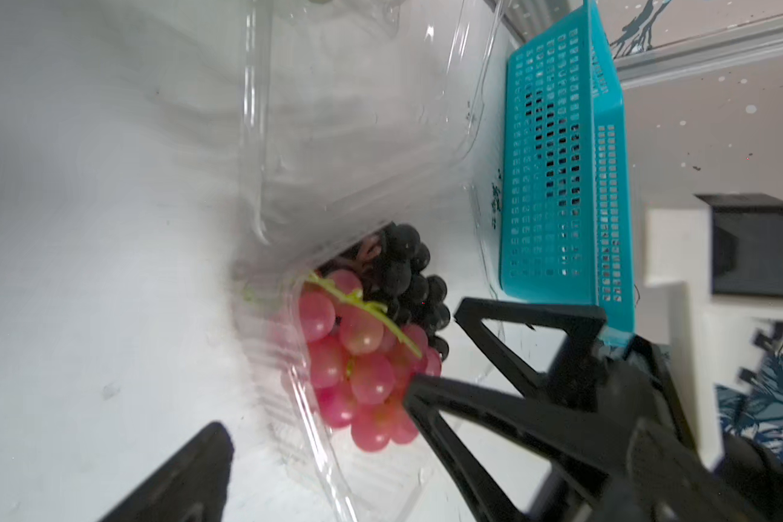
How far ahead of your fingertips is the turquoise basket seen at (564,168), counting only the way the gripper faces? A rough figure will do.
Estimated 32 cm.
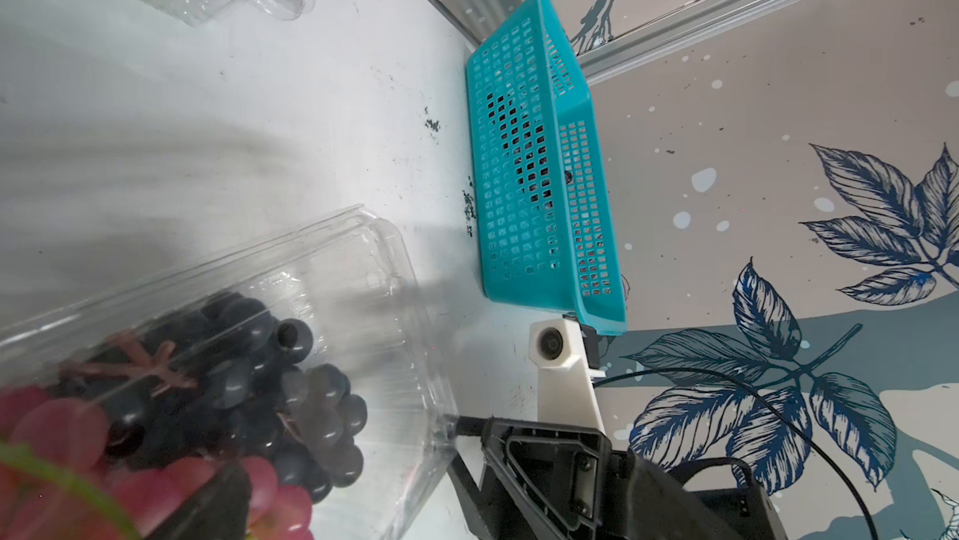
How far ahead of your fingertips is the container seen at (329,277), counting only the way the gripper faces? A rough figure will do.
Estimated 15 cm.
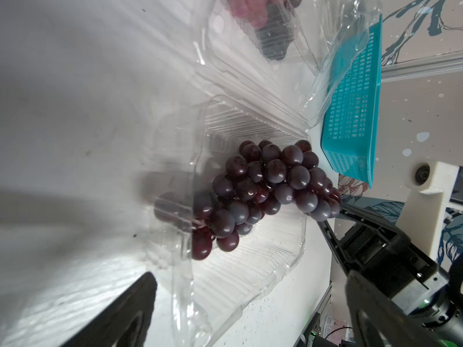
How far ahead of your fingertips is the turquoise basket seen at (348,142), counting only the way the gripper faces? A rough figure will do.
Estimated 34 cm.
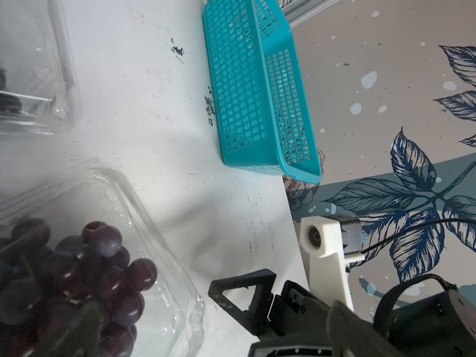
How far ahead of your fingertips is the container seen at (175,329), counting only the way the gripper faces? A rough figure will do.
Estimated 9 cm.
